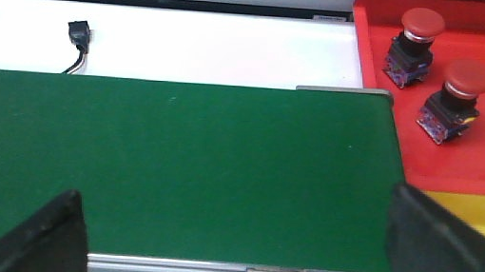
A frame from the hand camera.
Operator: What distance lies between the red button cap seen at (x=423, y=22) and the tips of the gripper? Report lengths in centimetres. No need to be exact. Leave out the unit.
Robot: 37
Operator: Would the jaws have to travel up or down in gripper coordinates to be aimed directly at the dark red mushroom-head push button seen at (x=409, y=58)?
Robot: down
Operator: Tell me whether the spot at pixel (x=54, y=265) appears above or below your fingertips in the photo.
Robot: Below
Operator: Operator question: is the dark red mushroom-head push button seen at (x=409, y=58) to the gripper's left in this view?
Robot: No
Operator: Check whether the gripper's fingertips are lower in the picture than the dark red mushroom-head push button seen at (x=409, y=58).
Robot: Yes
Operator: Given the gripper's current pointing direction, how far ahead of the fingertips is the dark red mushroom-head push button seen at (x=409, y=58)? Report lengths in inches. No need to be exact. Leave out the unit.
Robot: 13
